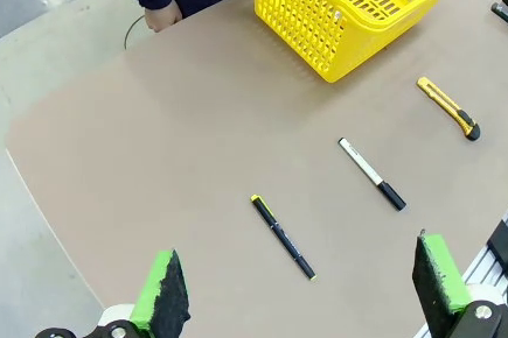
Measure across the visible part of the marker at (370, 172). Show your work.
Physical size ~ 13.5 cm
Edges: (342, 139), (402, 208)
Size in the image = sqrt((402 - 342)**2 + (208 - 139)**2) = 91 px
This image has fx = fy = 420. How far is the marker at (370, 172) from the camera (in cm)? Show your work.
Distance = focal length * physical size / size in the image = 420 * 13.5 / 91 = 62.3 cm
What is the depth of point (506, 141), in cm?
68.5
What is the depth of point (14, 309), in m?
1.15
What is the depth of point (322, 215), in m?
0.56
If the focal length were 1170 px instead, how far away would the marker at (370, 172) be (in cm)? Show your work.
Distance = focal length * physical size / size in the image = 1170 * 13.5 / 91 = 173.6 cm
